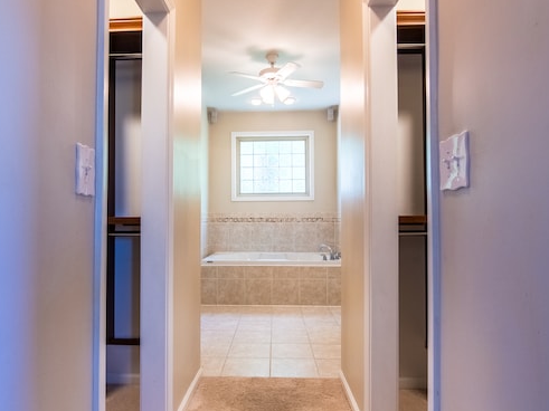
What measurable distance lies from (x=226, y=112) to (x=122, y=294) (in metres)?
3.87

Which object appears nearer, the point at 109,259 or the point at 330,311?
the point at 109,259

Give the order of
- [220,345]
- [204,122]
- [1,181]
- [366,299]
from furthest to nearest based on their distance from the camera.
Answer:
1. [204,122]
2. [220,345]
3. [366,299]
4. [1,181]

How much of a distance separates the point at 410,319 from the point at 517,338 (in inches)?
64.6

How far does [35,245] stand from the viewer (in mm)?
695

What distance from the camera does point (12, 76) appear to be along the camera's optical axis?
2.11 ft

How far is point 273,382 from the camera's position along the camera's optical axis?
6.92 feet

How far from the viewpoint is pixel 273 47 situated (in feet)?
11.2

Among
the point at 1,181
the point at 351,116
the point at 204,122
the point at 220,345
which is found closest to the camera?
the point at 1,181

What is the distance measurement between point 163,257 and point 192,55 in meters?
1.24

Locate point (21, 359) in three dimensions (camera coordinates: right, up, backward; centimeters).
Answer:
(-52, -32, -66)

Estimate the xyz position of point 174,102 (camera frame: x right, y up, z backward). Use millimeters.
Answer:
(-501, 518, -1659)

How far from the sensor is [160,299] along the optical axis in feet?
4.96

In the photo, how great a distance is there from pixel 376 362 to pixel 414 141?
131 centimetres

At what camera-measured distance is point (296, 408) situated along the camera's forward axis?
1.83 meters

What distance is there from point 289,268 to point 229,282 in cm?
73

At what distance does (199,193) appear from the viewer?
86.6 inches

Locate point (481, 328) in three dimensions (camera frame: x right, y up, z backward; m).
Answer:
(0.42, -0.25, -0.70)

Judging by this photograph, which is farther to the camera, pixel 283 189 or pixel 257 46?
pixel 283 189

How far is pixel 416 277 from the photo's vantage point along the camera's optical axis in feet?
6.91

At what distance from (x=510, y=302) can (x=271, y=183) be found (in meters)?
4.87

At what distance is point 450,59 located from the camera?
2.70ft

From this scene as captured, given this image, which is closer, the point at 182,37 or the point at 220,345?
the point at 182,37
